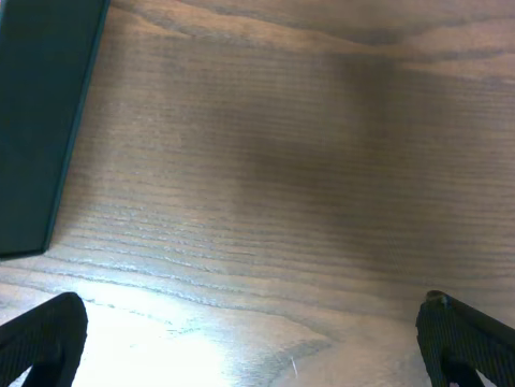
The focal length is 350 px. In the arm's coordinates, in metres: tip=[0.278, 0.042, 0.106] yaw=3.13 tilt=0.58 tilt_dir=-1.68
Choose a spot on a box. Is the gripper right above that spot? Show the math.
Box: at (0, 205)
Where the gripper would land: (235, 278)
Error right in the picture ≈ -0.110 m
Error up in the picture ≈ 0.037 m
Picture right, in the arm's axes = (cos(yaw), sin(yaw)) = (cos(3.13), sin(3.13)) = (-1.000, 0.012)
Picture up, in the arm's axes = (-sin(yaw), cos(yaw)) = (-0.012, -1.000)
Move = error right · picture right + error up · picture up = -0.110 · (-1.000, 0.012) + 0.037 · (-0.012, -1.000) = (0.110, -0.038) m
Goal = tip + move = (0.278, 0.042) + (0.110, -0.038) = (0.388, 0.004) m
Distance to move = √(0.110² + (-0.038)²) = 0.116 m
Lined up (within 0.02 m)? 0.116 ≥ 0.02, so no
